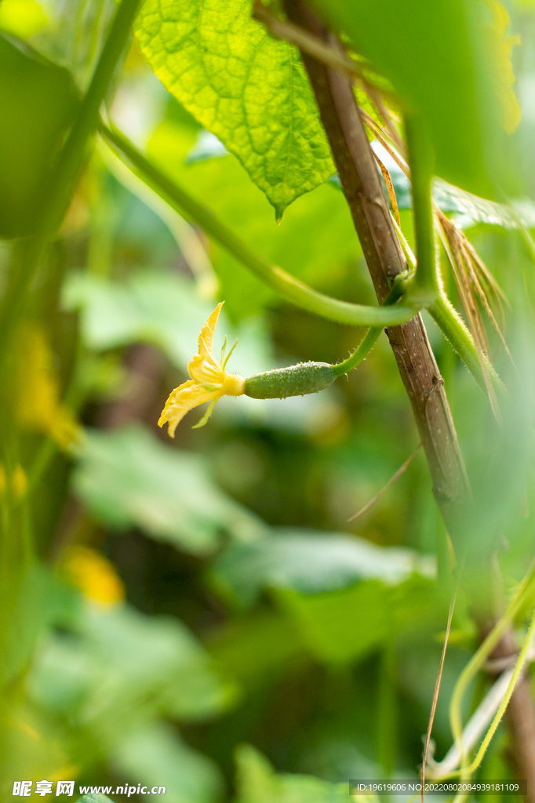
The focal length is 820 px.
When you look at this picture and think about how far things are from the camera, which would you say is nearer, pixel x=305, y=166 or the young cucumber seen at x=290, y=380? The young cucumber seen at x=290, y=380
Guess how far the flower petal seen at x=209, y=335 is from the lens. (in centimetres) 30.6 centimetres
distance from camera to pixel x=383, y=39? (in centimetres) 21.9 centimetres
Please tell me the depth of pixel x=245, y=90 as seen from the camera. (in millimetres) 322 millimetres
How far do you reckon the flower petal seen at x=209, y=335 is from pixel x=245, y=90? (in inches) 3.9 inches
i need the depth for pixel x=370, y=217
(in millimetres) 295 millimetres
